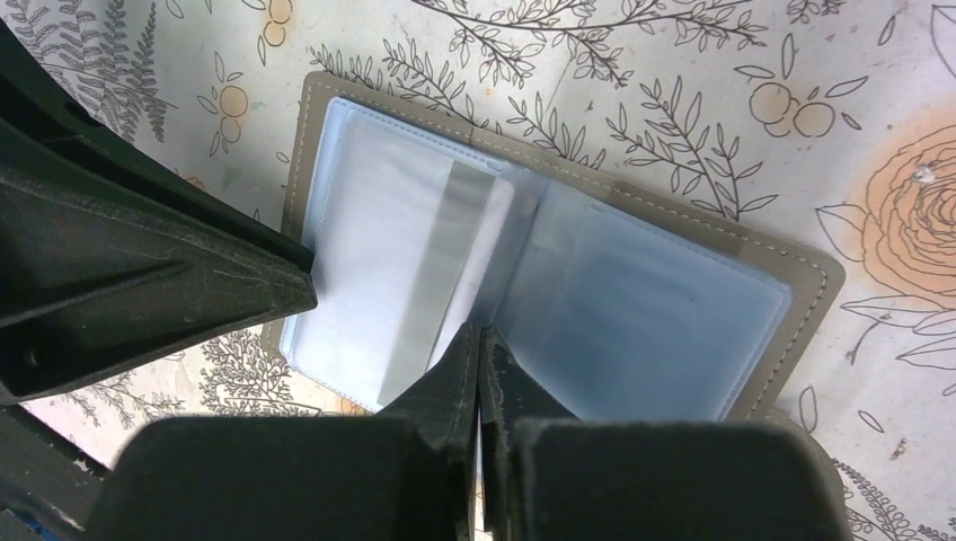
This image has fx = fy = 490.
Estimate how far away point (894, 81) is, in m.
0.108
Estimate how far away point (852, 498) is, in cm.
12.6
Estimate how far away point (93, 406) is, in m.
0.237
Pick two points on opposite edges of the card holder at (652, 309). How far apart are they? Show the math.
Actual size ~ 16.3 cm
Edge pixels: (286, 219), (776, 393)
Size in the image = sqrt((776 - 286)**2 + (393 - 219)**2) = 520 px
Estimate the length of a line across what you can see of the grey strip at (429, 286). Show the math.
Actual size ~ 1.2 cm
Edge pixels: (415, 282), (451, 294)
Size in the image = sqrt((451 - 415)**2 + (294 - 282)**2) = 38 px
